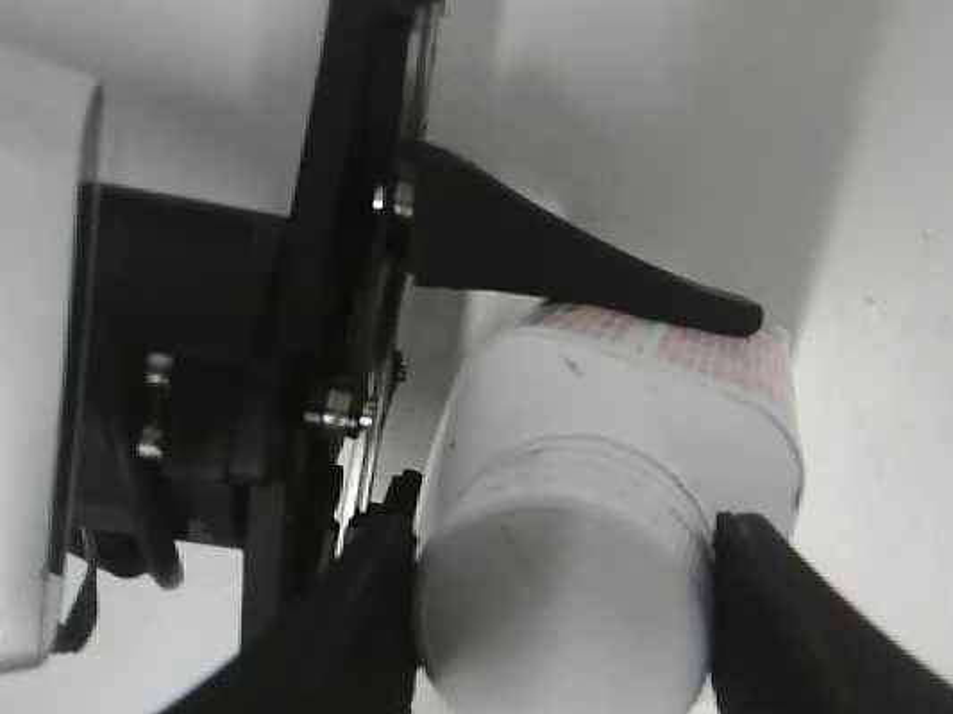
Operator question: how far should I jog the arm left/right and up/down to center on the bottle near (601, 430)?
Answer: right: 6 millimetres, up: 13 millimetres
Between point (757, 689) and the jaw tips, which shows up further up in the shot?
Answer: the jaw tips
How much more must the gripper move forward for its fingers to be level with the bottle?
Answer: 21 millimetres
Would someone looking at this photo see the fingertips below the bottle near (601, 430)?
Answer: yes
